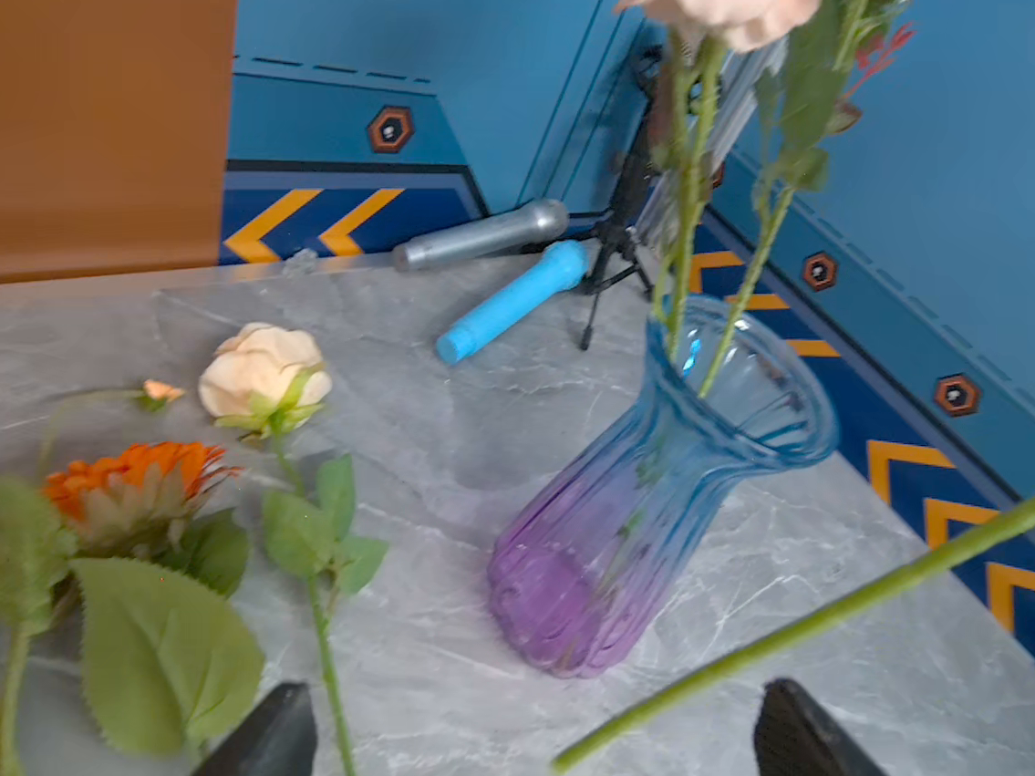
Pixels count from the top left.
Q1. So how long's the white rose at x=259, y=362? Roughly is fine.
A1. 3 inches

Q2. Which of the two, the white rose at x=259, y=362 or the large green leaf at x=173, y=662, is further from the camera?
A2. the white rose

Q3. Calculate the distance from the white rose at x=259, y=362 to the grey microphone at x=538, y=222. Roughly is fine.
A3. 15 inches

Q4. Estimate the distance from the camera to the grey microphone. Roughly is fine.
A4. 27 inches

Q5. How wide does the hand have to open to take the white rose at x=259, y=362? Roughly is fine.
A5. 2 inches

